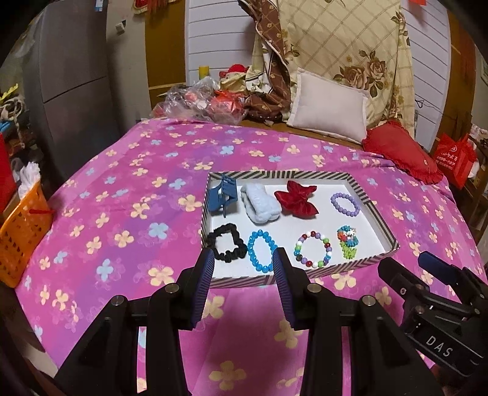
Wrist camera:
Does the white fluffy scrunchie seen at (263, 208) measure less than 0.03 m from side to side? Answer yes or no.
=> No
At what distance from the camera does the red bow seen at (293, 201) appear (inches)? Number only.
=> 12.9
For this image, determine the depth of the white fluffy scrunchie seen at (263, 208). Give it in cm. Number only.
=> 30.0
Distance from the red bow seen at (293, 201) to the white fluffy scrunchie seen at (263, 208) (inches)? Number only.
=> 2.6
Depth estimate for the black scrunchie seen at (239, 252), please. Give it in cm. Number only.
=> 26.9
